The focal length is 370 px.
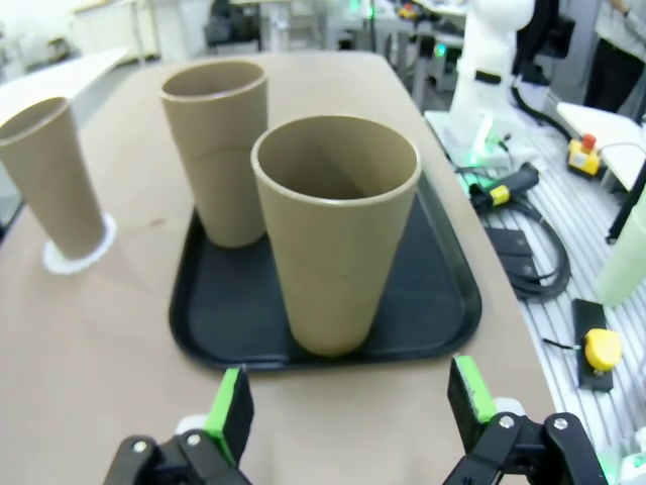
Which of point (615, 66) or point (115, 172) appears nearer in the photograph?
point (115, 172)

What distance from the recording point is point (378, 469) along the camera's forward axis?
8.43 inches

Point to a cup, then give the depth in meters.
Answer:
(50,176), 0.256 meters

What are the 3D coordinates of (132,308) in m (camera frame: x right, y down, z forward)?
(-0.172, 0.055, 0.296)

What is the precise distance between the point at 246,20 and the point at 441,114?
105.98 inches

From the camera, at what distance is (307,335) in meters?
0.252

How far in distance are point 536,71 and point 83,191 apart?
2.497 m

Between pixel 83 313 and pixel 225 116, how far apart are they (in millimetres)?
224

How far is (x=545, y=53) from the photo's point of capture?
2235 millimetres

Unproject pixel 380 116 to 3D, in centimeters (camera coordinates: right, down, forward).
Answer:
(8.5, -20.2, 54.1)

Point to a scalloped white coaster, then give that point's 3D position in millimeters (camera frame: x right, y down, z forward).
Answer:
[69, 267], at (-272, 21, 324)

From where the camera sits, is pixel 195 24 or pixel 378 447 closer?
pixel 378 447

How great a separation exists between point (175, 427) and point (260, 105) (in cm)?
24.4

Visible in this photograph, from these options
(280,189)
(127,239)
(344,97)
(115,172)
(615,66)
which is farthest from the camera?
(615,66)

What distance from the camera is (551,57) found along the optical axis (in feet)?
7.348

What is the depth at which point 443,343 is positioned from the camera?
0.913 ft

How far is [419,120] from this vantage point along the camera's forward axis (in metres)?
0.537

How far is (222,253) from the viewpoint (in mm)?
343

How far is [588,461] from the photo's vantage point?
64 mm
